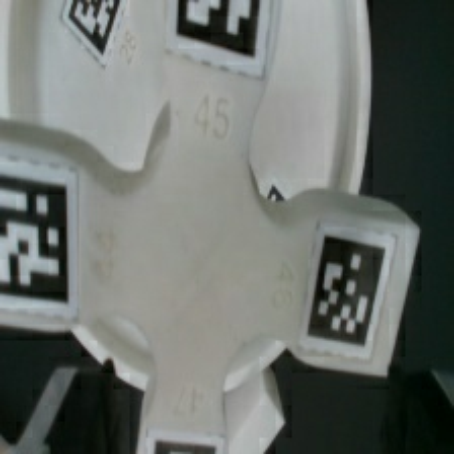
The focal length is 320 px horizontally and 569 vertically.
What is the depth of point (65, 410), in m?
0.067
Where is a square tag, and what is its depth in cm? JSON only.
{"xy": [351, 266], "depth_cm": 9.6}
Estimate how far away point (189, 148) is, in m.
0.083
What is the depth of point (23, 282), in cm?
8.8
